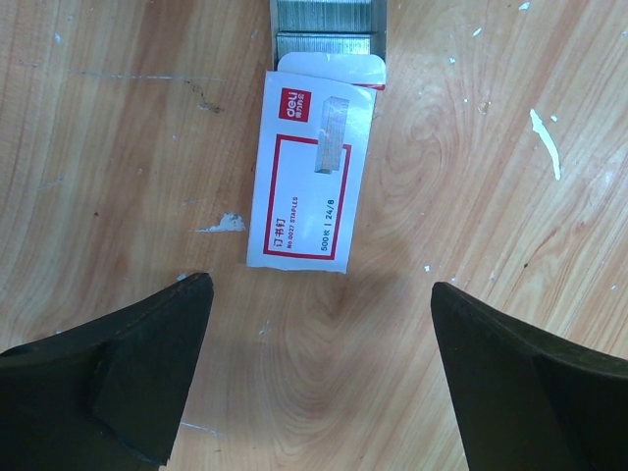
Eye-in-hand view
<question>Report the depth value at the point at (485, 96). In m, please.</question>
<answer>approximately 0.152 m</answer>
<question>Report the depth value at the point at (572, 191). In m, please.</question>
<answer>approximately 0.172 m</answer>
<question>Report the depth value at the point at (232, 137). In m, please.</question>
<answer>approximately 0.139 m</answer>
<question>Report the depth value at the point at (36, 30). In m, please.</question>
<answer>approximately 0.120 m</answer>
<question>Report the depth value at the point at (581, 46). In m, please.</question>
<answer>approximately 0.154 m</answer>
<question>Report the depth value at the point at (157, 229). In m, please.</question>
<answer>approximately 0.143 m</answer>
